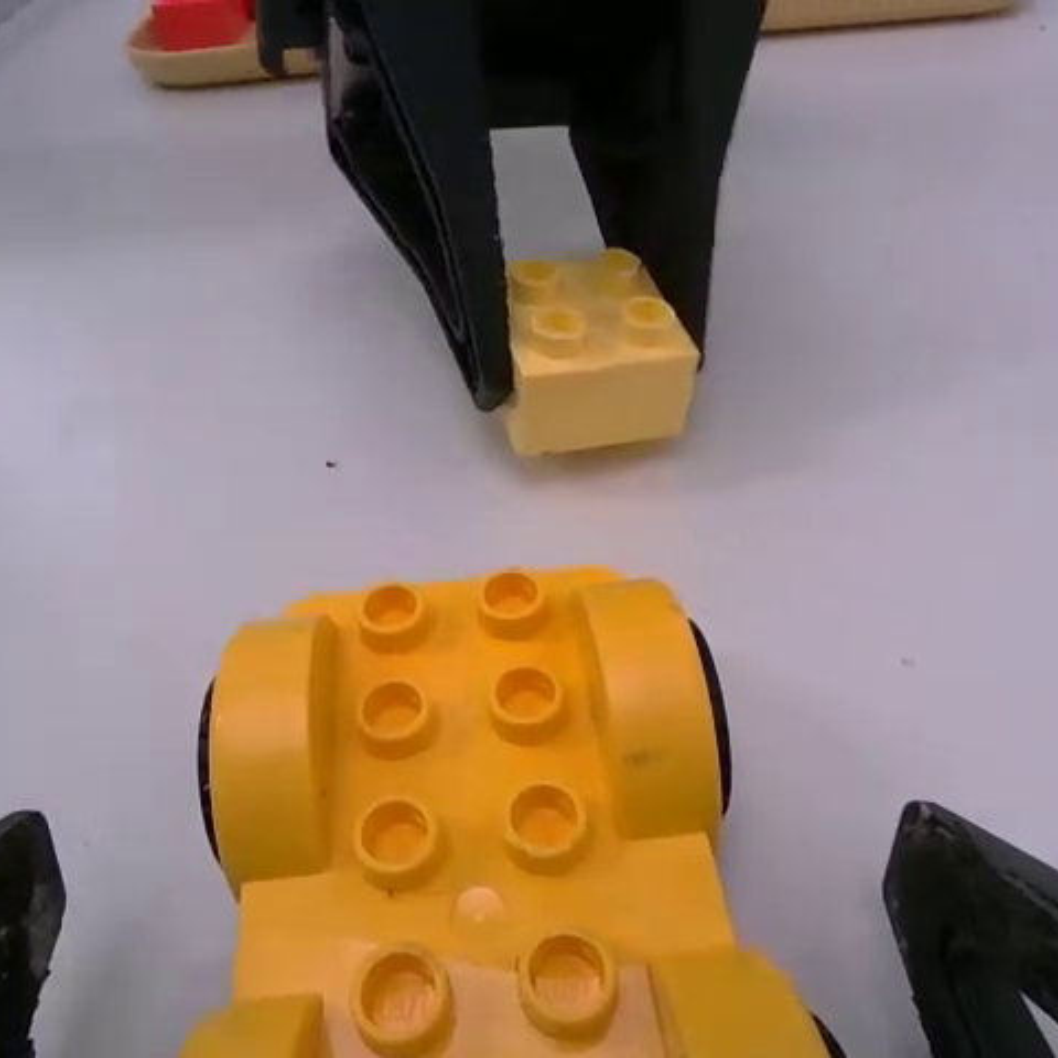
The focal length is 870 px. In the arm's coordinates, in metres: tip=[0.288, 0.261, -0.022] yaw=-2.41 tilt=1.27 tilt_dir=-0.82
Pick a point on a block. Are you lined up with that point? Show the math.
Block: at (607, 362)
Spot straight below the gripper: (476, 859)
Gap right in the picture ≈ 0.024 m
Gap up in the picture ≈ 0.087 m
Picture right, in the arm's axes = (cos(yaw), sin(yaw)) = (cos(-2.41), sin(-2.41)) = (-0.744, -0.668)
Picture up, in the arm's axes = (-sin(yaw), cos(yaw)) = (0.668, -0.744)
Move = gap right × picture right + gap up × picture up = 0.024 × (-0.744, -0.668) + 0.087 × (0.668, -0.744) = (0.040, -0.081) m
Target = tip + move = (0.288, 0.261) + (0.040, -0.081) = (0.328, 0.180) m
Length of the move = √(0.040² + (-0.081)²) = 0.090 m
Lined up (within 0.02 m)? 0.090 ≥ 0.02, so no
